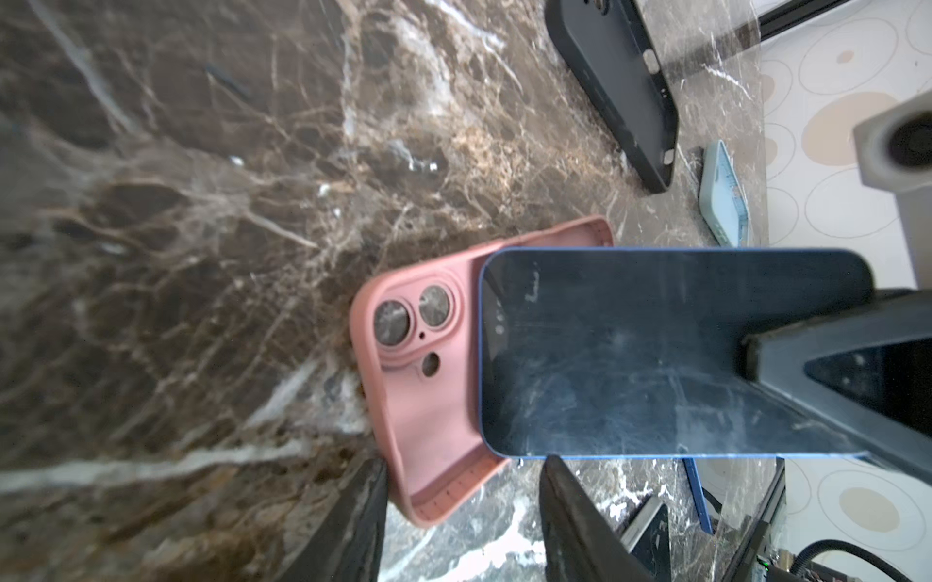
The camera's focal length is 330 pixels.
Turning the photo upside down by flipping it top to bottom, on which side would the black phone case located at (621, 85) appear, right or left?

right

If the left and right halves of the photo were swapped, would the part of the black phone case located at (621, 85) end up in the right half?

no

